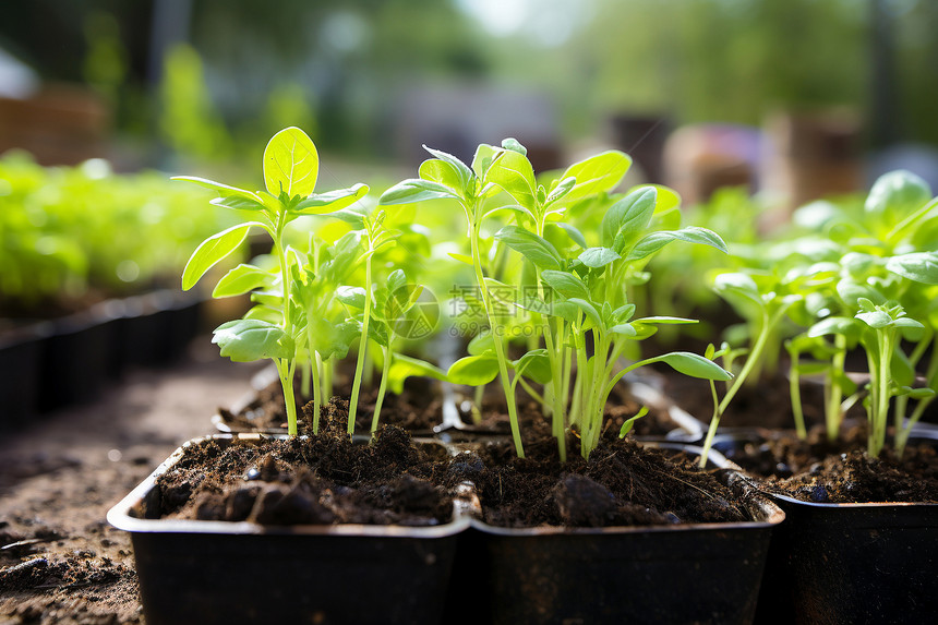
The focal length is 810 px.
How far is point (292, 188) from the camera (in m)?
0.216
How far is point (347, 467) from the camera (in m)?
0.214
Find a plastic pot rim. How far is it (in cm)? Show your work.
Location: (254, 528)
Edge pixels: (110, 508), (460, 531)
Span in the image = √((460 - 110)² + (531 - 508)²) = 351 px
Actual span ≈ 7.8 cm
Depth = focal length × actual span / span in the image = 810 × 7.8 / 351 = 18.0 cm
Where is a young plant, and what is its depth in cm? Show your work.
Location: (473, 208)
Edge pixels: (441, 152), (524, 453)
Span in the image = √((524 - 441)² + (453 - 152)²) = 312 px
Actual span ≈ 8.2 cm
Depth = focal length × actual span / span in the image = 810 × 8.2 / 312 = 21.3 cm
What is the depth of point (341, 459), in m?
0.214
